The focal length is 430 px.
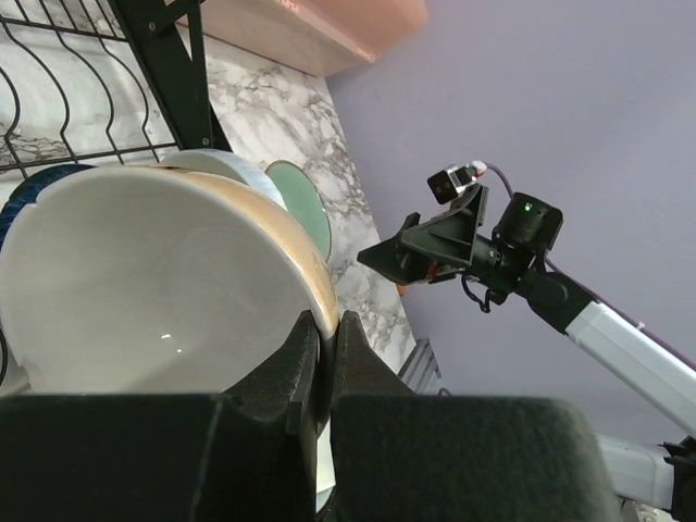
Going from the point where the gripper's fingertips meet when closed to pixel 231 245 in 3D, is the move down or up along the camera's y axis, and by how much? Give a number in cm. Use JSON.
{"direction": "up", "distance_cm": 2.6}

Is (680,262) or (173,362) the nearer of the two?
(173,362)

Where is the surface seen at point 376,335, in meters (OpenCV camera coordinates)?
(0.041, 0.111, 0.688)

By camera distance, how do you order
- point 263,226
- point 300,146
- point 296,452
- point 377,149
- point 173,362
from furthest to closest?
point 377,149 > point 300,146 > point 173,362 > point 263,226 > point 296,452

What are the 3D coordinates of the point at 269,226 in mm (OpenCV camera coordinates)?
(-23, -11, 118)

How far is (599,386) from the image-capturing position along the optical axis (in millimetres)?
763

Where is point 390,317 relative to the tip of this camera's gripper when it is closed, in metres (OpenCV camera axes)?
(0.077, 0.072, 0.614)

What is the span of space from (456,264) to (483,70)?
44.7 centimetres

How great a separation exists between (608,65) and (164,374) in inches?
30.13

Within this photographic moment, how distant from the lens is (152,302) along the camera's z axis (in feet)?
0.541

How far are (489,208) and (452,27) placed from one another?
31.8 cm

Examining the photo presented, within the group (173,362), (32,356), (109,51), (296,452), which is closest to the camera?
(296,452)

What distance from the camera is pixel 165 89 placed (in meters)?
0.356

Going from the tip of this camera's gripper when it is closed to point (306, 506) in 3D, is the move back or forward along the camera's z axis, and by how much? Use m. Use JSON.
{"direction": "back", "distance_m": 0.070}

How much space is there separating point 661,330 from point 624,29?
0.479m

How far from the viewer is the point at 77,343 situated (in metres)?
0.152

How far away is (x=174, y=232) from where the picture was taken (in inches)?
6.00

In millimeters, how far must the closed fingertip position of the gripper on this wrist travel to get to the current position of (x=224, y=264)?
47

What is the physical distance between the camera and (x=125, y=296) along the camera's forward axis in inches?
6.26

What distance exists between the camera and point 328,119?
2.499 feet

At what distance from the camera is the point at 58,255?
13.7 centimetres

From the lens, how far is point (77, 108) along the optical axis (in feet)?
1.039

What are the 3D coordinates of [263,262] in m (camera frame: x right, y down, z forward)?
(-0.032, -0.001, 0.155)

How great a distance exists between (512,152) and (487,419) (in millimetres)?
783

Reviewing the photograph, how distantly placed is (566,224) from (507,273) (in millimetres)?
275

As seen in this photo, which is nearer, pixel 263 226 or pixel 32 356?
pixel 263 226

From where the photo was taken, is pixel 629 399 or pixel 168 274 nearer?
pixel 168 274
